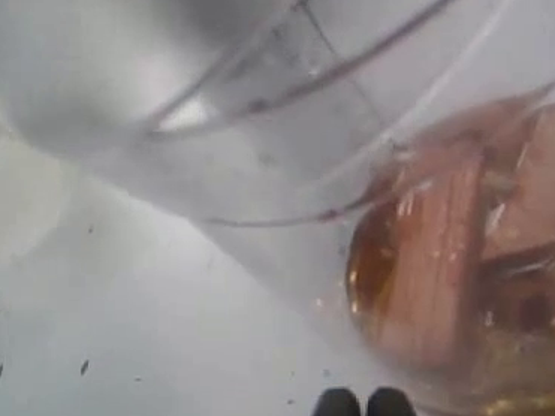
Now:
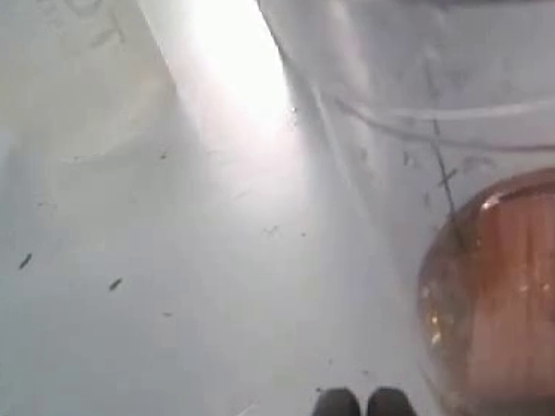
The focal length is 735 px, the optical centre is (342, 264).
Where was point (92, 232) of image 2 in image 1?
[49, 324]
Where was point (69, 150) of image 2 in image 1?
[4, 252]
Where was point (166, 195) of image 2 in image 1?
[105, 265]
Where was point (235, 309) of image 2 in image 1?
[196, 353]
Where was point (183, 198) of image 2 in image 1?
[120, 263]
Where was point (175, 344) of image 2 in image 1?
[154, 405]
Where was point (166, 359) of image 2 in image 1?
out of view
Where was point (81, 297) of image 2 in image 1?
[58, 388]
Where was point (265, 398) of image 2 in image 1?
out of view
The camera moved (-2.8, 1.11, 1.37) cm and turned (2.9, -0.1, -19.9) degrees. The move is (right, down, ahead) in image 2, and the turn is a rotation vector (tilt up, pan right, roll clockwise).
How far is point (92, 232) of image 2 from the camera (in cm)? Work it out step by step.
In image 1: (49, 324)
Lens distortion: small
Without the rotation = (49, 324) rotated by (-2.9, 0.1, 19.9) degrees = (41, 257)
Disparity in x = 41 − 92 = -51 px
Pixels from centre = 41 − 342 = -301 px
Depth = (focal length × move right − pixels from centre × move ahead) / disparity = (735 × (-2.8) − (-301) × 1.37) / (-51) = (-2058 − (-412.37)) / (-51) = -1645.63 / (-51) = 32.3 cm
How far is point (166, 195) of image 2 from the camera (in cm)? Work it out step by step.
In image 1: (105, 265)
Lens distortion: small
Without the rotation = (105, 265) rotated by (-2.9, 0.1, 19.9) degrees = (114, 221)
Disparity in x = 114 − 166 = -52 px
Pixels from centre = 114 − 342 = -228 px
Depth = (focal length × move right − pixels from centre × move ahead) / disparity = (735 × (-2.8) − (-228) × 1.37) / (-52) = (-2058 − (-312.36)) / (-52) = -1745.64 / (-52) = 33.6 cm
